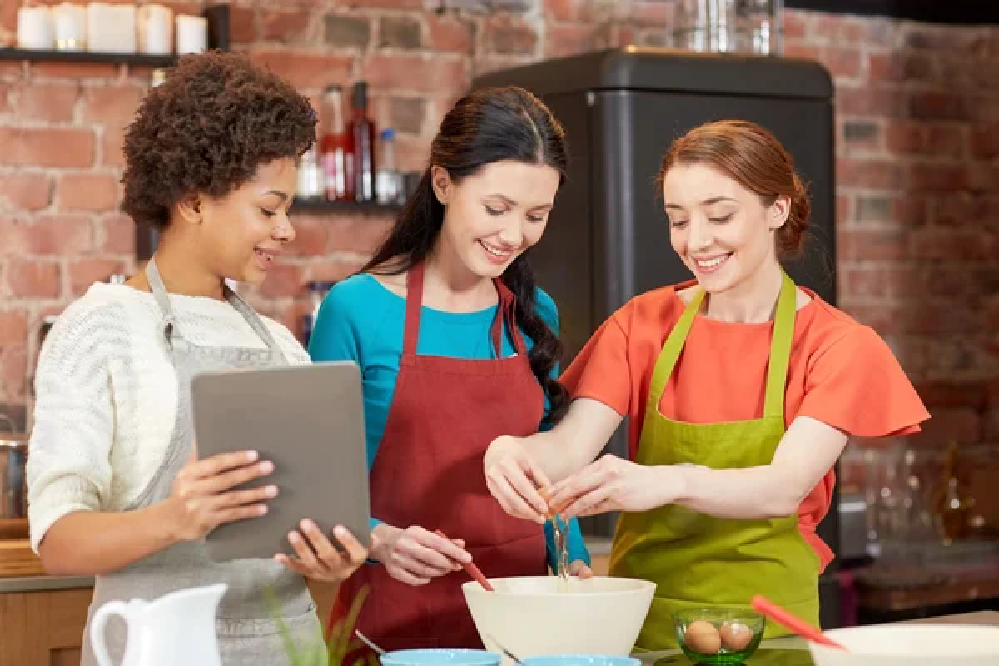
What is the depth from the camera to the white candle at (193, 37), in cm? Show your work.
Opposite edges: (191, 14), (191, 53)
True span across the line of sight ≈ 8.8 cm
Apparent span = 53 - 14 = 39 px
Focal length ≈ 1530 px
Distance = focal length * true span / apparent span = 1530 * 8.8 / 39 = 345.2 cm
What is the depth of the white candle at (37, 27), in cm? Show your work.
Opposite edges: (34, 5), (34, 50)
True span across the line of sight ≈ 9.7 cm
Apparent span = 50 - 5 = 45 px
Distance = focal length * true span / apparent span = 1530 * 9.7 / 45 = 329.8 cm
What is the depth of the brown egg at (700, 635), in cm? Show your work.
Opposite edges: (684, 638), (721, 638)
True span across the line of sight ≈ 4.1 cm
Apparent span = 721 - 684 = 37 px
Distance = focal length * true span / apparent span = 1530 * 4.1 / 37 = 169.5 cm
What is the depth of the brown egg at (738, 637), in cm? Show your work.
Opposite edges: (718, 633), (753, 633)
True span across the line of sight ≈ 3.8 cm
Apparent span = 753 - 718 = 35 px
Distance = focal length * true span / apparent span = 1530 * 3.8 / 35 = 166.1 cm
